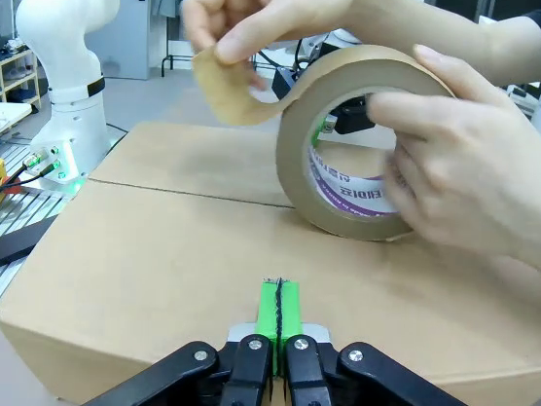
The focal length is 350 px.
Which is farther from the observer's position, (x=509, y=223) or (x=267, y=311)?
(x=509, y=223)

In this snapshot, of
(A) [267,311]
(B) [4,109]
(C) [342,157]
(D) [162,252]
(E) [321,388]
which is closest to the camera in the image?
(E) [321,388]

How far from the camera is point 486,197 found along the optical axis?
15.1 centimetres

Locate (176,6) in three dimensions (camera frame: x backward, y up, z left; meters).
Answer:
(-3.298, 2.126, 1.002)

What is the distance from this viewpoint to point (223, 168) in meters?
0.272

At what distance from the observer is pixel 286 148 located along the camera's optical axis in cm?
19.3

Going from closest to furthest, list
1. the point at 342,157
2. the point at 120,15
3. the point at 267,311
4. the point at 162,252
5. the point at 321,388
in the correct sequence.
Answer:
the point at 321,388 → the point at 267,311 → the point at 162,252 → the point at 342,157 → the point at 120,15

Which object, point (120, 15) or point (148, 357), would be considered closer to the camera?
point (148, 357)

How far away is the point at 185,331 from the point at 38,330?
0.238 ft

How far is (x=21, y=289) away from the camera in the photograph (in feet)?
0.488

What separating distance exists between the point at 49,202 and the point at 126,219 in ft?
1.686

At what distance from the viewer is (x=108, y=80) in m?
3.532

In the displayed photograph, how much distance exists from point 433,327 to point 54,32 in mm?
608

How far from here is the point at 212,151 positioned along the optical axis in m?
0.294

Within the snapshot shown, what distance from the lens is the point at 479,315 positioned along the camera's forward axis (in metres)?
0.171

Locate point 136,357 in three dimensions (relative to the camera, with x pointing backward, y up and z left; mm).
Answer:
(-135, -67, 58)

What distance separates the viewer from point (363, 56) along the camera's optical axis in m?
0.168

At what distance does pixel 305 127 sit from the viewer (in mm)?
186

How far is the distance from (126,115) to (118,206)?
2.856 metres

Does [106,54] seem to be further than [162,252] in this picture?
Yes

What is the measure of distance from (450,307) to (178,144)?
0.806 feet

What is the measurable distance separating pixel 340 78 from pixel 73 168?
0.628m

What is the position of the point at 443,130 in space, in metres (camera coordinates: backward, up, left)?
(-0.154, 0.035, -0.083)
